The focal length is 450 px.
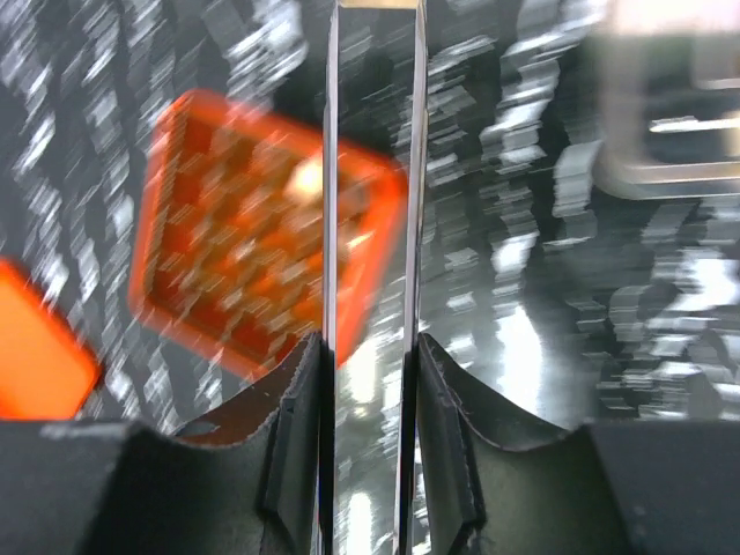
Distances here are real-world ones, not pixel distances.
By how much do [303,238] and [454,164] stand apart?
0.422ft

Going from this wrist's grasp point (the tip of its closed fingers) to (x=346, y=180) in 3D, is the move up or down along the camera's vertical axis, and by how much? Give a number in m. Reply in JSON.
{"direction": "up", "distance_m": 0.091}

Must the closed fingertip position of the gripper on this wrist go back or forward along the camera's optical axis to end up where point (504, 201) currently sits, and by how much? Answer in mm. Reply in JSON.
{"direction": "forward", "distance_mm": 175}

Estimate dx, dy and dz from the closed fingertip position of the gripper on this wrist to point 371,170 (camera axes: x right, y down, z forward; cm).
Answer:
(0.0, -9.5, 15.7)

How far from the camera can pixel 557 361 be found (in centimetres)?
33.4

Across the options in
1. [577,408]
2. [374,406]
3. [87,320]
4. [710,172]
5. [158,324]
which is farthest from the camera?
[87,320]

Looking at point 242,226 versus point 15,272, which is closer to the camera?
point 242,226

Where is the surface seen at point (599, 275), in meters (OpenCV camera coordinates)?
(0.156, -0.005, 0.313)

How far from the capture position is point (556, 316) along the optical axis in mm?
328

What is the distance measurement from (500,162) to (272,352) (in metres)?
0.224

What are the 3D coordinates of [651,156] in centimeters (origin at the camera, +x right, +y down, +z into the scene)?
(17.7, -8.0, 28.6)

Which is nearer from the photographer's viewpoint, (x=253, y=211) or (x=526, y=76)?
(x=526, y=76)

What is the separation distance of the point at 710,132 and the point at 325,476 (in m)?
0.304

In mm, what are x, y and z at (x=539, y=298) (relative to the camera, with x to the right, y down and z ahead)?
(120, 12, 330)

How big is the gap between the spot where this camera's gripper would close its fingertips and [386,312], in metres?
0.223

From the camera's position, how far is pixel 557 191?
0.311m

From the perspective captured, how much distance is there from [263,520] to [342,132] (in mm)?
325

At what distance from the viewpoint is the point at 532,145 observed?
0.310 metres

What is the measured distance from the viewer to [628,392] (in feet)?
1.057

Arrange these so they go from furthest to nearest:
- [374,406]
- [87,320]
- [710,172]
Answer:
[87,320] → [374,406] → [710,172]

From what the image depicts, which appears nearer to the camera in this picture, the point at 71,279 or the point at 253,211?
the point at 253,211

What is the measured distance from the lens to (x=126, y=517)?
0.111 ft

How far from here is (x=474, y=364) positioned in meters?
0.356

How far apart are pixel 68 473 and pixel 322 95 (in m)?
0.359

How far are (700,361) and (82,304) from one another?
0.572 m

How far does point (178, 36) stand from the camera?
1.262 ft

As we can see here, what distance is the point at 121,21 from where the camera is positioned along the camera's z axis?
1.314 ft
